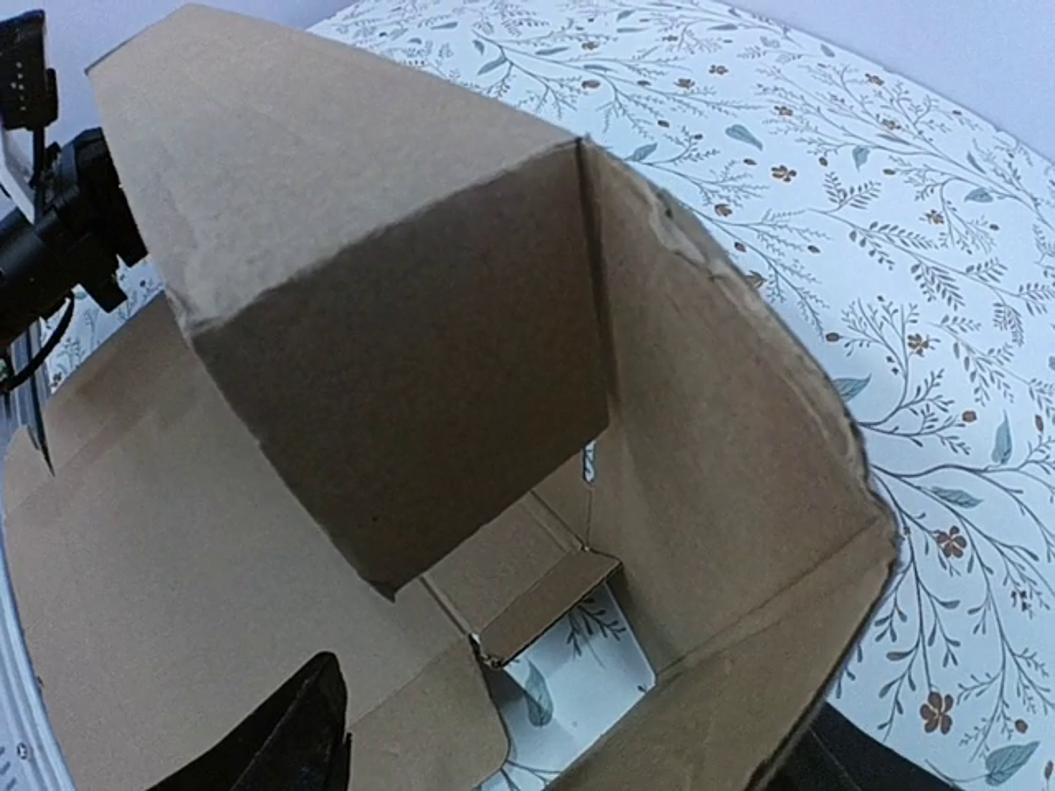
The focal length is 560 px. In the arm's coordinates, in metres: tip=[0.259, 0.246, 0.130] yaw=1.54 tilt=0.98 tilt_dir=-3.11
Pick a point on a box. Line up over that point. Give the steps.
Box: at (431, 295)
Spot straight below the gripper: (566, 690)
Gap right in the image ≈ -0.010 m
Gap up in the image ≈ 0.051 m
Image right, in the arm's axes = (cos(yaw), sin(yaw)) = (cos(1.54), sin(1.54)) = (0.031, 1.000)
Image up, in the arm's axes = (-sin(yaw), cos(yaw)) = (-1.000, 0.031)
Move = gap right · image right + gap up · image up = -0.010 · (0.031, 1.000) + 0.051 · (-1.000, 0.031) = (-0.051, -0.008) m
New position = tip + move = (0.259, 0.246) + (-0.051, -0.008) = (0.208, 0.238) m
Distance to move = √((-0.051)² + (-0.008)²) = 0.052 m
Lined up to begin with (within 0.02 m)? 0.052 ≥ 0.02, so no
